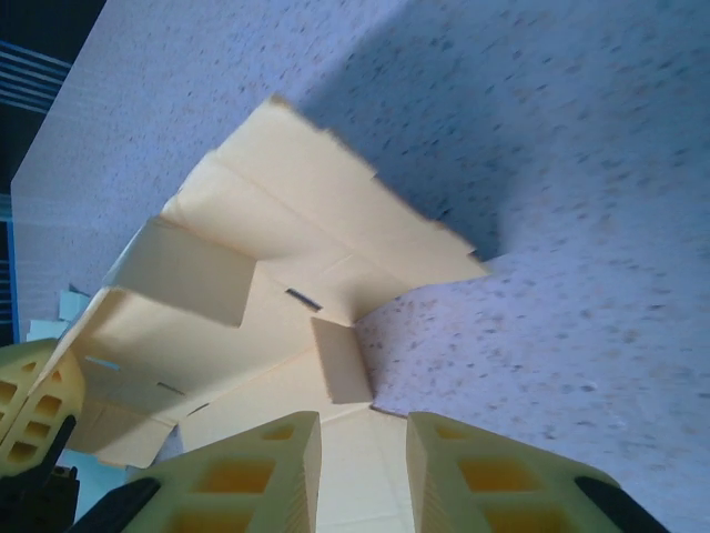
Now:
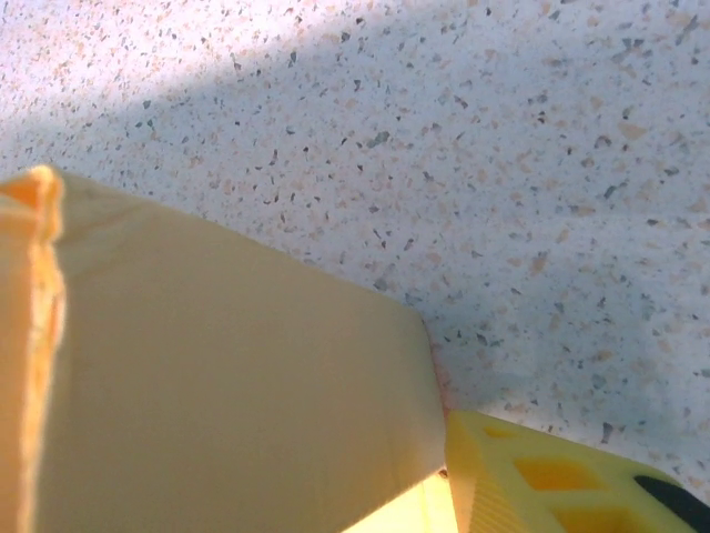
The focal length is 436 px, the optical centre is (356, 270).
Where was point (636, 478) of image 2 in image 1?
on the gripper
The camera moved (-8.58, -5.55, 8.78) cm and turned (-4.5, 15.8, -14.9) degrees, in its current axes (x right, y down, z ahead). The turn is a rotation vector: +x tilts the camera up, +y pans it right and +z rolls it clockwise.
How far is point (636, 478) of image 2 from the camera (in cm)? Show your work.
Match in image 1: it moves with the camera, so can't triangulate
Estimated depth ≈ 6.2 cm
